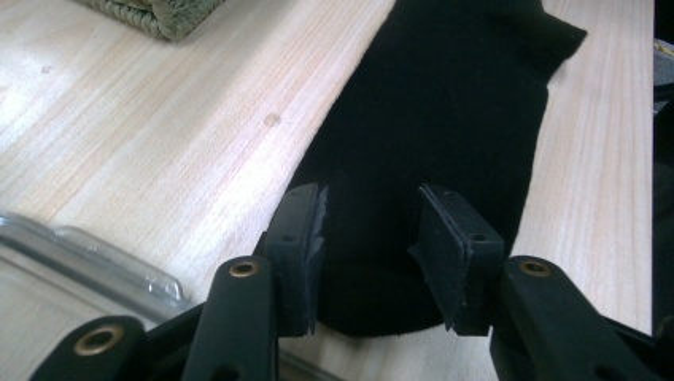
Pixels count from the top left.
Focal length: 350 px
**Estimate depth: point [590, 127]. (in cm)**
15.3 cm

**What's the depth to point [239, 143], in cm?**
12.5 cm

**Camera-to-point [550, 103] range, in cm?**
15.5 cm

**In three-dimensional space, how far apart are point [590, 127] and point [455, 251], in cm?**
12.6 cm

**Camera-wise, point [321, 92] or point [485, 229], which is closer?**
point [485, 229]

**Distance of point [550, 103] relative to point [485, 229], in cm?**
11.5 cm

